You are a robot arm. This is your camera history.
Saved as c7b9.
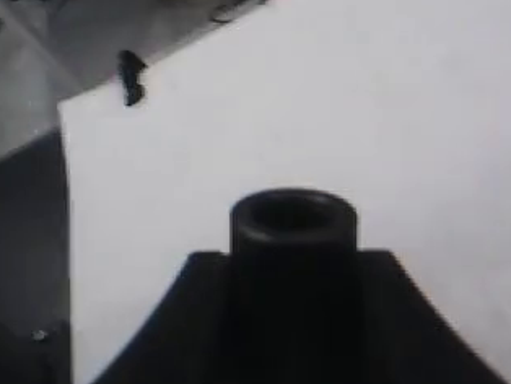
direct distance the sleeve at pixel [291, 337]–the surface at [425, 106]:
51cm
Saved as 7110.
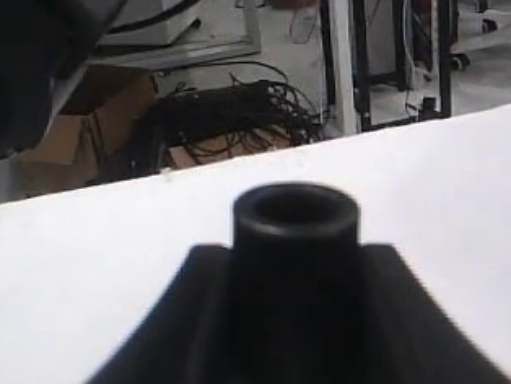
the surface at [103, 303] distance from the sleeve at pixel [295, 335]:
50cm
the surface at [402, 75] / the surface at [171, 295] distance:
252cm
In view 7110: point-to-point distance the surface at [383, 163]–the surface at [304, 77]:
200cm
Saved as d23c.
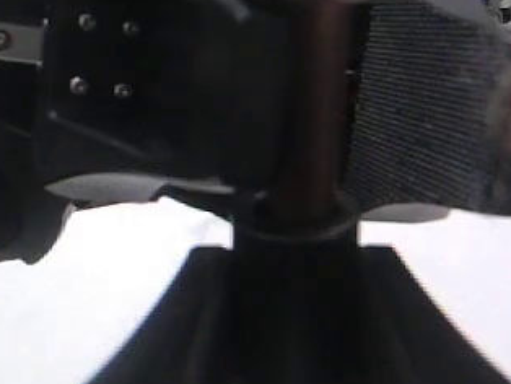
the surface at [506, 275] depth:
59cm
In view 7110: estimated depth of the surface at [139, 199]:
71cm
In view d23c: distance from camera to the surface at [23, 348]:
59cm
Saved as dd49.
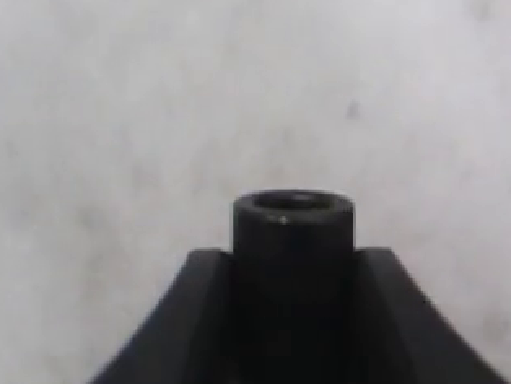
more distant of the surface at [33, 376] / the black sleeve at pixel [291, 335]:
The surface at [33, 376]
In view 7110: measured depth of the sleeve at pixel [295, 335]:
11cm
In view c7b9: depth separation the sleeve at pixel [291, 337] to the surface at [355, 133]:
51cm
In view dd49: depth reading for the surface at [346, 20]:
27cm
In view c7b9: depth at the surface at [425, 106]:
60cm
